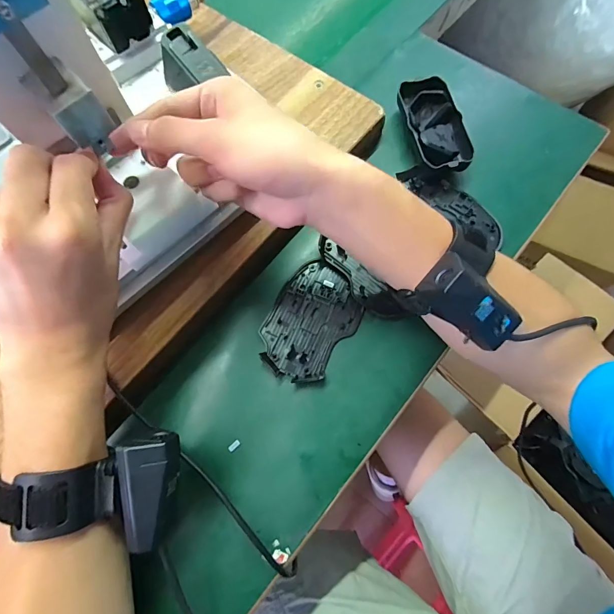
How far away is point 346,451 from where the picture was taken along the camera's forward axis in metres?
0.29

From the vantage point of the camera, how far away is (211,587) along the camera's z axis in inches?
10.53

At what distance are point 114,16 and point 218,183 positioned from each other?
0.733ft

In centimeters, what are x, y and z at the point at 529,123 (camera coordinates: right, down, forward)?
(24.4, -19.9, 40.5)

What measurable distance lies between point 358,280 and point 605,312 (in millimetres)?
668

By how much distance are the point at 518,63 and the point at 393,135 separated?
2.599 feet

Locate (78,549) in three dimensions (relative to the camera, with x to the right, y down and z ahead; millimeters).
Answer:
(-132, 140, 204)

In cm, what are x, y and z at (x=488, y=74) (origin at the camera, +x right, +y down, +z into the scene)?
(20.6, -26.1, 42.1)

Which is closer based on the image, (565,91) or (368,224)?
(368,224)

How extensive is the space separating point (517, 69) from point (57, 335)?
1.16 meters

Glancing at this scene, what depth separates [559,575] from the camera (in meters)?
0.37

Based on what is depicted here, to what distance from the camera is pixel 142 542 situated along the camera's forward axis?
21.7 centimetres

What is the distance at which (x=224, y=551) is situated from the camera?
273mm

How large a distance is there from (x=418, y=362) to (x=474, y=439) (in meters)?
0.23

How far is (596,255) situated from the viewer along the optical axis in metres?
1.11

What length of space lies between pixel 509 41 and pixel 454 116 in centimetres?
78.4

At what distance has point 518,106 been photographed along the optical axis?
410mm

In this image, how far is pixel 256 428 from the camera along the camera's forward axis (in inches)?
11.83

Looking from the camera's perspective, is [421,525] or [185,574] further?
[421,525]

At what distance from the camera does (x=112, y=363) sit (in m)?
0.29

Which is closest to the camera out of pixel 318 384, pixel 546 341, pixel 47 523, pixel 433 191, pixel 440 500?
pixel 47 523

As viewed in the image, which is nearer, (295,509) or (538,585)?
(295,509)

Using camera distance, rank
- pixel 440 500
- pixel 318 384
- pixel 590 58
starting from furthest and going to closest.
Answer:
1. pixel 590 58
2. pixel 440 500
3. pixel 318 384
